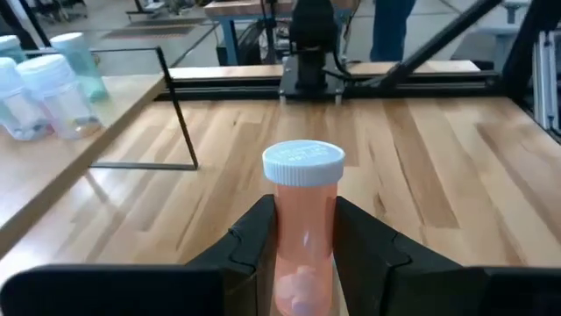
**Question:** Is pixel (273,114) in excess of 20 centimeters from the lens?
**Answer:** Yes.

**Question:** Could you check which is nearer to the camera, pixel (79,247) or pixel (27,82)?
**Answer:** Pixel (27,82).

**Question:** Ranking pixel (85,126) and pixel (467,130) by distance from the camera, which comes out farther?
**Answer:** Pixel (467,130).

**Question:** More than 20 centimeters between the camera and pixel (335,240)?
**Answer:** No.

**Question:** Depth of pixel (227,130) from the viewer?
**Answer:** 49.6 centimeters.

